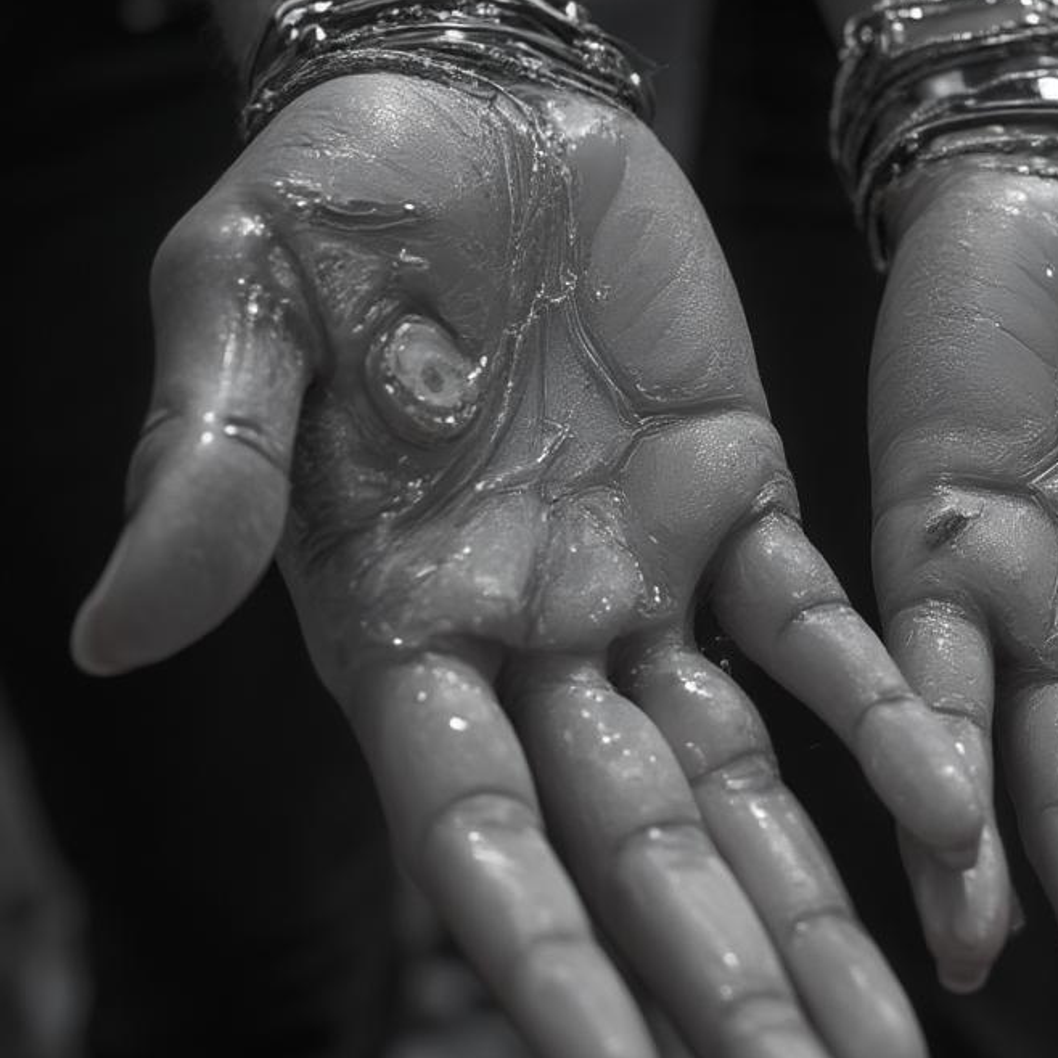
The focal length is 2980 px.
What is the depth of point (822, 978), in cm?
43.9
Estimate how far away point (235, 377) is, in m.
0.448
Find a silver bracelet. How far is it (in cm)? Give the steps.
Position in the image: (438, 42)
Endpoints: (261, 42), (642, 65)
Size in pixels = sqrt((642 - 261)^2 + (65 - 42)^2) = 382 px
Actual size: about 6.6 cm
Depth = focal length * actual size / size in pixels = 2980 * 6.6 / 382 = 51.5 cm
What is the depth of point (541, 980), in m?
0.426
